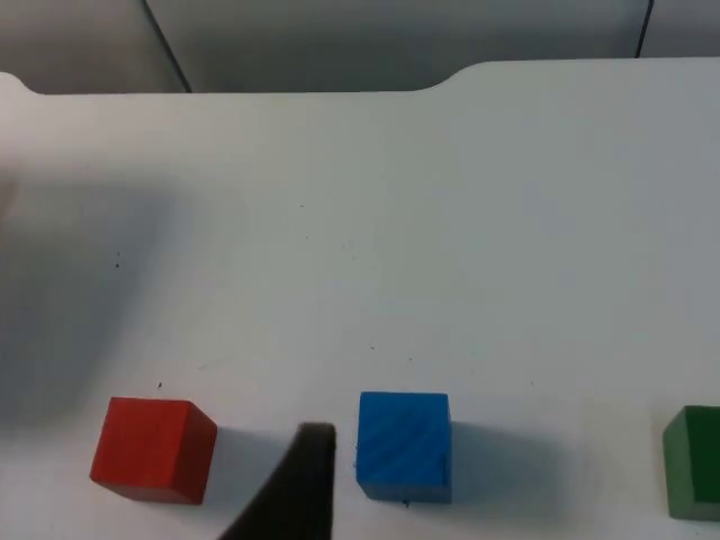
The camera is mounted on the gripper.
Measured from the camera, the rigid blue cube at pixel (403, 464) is 36.4 cm away.
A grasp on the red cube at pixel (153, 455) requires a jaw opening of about 6.7 cm.
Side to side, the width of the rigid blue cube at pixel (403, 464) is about 5.0 cm.
